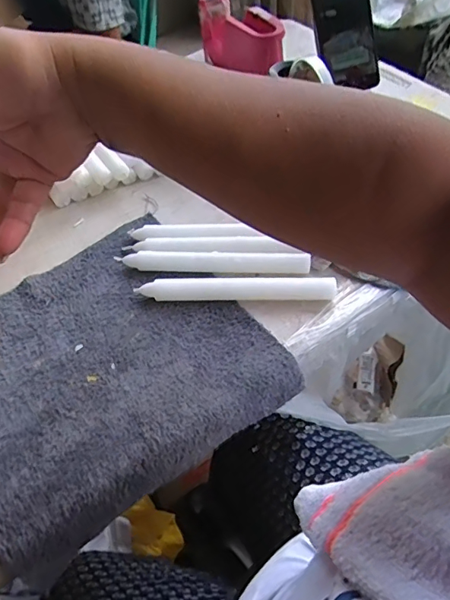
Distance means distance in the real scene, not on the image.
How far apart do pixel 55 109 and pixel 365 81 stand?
1.650ft

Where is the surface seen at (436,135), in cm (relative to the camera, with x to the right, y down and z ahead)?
(9.6, -7.4, 21.2)

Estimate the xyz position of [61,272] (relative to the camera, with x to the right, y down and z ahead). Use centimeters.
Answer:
(-18.6, -3.2, 53.4)

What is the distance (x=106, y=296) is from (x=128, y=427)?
0.155 m

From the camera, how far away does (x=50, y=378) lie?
0.447 m

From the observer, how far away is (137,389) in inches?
17.15

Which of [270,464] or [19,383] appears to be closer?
[19,383]

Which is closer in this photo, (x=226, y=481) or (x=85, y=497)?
(x=85, y=497)

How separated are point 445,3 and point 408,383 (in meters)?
1.780

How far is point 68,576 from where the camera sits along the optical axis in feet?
1.714

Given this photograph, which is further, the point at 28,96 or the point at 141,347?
the point at 141,347

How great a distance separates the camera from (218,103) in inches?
9.09

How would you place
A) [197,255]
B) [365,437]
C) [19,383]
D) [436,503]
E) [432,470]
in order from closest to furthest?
[436,503] → [432,470] → [19,383] → [197,255] → [365,437]

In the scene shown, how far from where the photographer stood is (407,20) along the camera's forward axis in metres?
1.802

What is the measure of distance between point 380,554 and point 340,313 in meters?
0.282

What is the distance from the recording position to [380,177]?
0.699 ft

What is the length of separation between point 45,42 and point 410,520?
292 mm

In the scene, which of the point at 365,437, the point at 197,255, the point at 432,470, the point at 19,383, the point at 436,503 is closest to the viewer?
the point at 436,503

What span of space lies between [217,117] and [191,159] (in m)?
0.025

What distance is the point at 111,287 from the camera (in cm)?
51.4

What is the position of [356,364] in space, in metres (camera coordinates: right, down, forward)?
(0.223, 0.109, 0.794)

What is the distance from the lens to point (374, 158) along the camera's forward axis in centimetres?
21.1

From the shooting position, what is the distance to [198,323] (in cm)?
47.6
